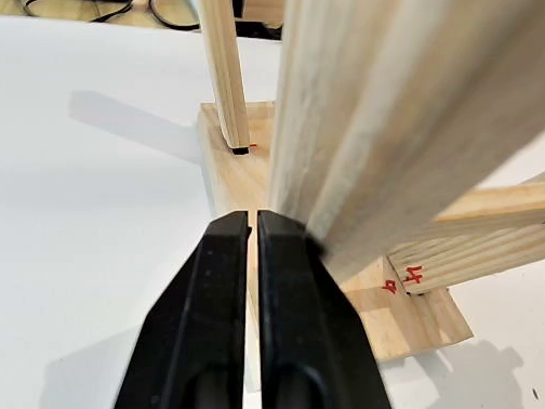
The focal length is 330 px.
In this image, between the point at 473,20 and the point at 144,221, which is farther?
the point at 144,221

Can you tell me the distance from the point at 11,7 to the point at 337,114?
49.4 centimetres

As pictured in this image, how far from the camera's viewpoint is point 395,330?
0.713 feet

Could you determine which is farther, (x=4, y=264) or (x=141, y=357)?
(x=4, y=264)

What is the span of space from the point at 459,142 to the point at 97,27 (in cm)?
43.5

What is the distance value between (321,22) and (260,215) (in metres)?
0.05

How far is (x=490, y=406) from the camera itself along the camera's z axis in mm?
223

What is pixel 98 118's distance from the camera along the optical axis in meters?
0.29

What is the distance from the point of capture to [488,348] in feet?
0.82

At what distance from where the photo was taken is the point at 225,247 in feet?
0.24

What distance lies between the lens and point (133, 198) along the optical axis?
0.813 feet

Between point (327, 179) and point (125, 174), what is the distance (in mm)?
226

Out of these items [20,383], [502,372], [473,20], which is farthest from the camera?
[502,372]

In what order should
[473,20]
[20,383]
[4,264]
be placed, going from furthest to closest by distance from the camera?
[4,264] > [20,383] > [473,20]

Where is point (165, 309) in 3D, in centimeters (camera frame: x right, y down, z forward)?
(-2.1, 2.1, 6.2)

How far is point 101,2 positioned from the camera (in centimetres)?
42.5

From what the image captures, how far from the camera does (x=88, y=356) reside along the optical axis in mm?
177

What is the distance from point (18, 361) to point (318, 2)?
0.21m

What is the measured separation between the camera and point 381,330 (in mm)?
214

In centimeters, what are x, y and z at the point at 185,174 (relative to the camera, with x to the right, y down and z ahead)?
(-7.4, -2.5, 27.5)

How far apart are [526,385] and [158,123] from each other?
1.174 feet

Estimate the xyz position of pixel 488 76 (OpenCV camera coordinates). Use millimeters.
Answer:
(34, -20, 55)
